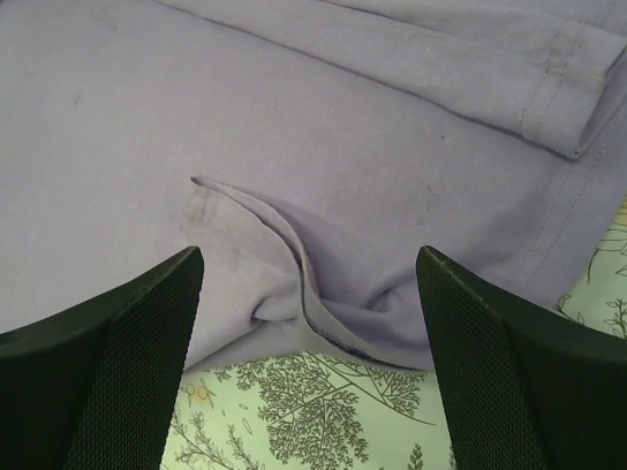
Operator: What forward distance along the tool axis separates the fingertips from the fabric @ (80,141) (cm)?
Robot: To be level with the fabric @ (80,141), the gripper must still advance 14.9 cm.
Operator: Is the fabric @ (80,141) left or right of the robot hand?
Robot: Relative to my fingers, the fabric @ (80,141) is on my left.
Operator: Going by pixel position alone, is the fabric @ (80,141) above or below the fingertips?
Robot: In the picture, the fabric @ (80,141) is above the fingertips.
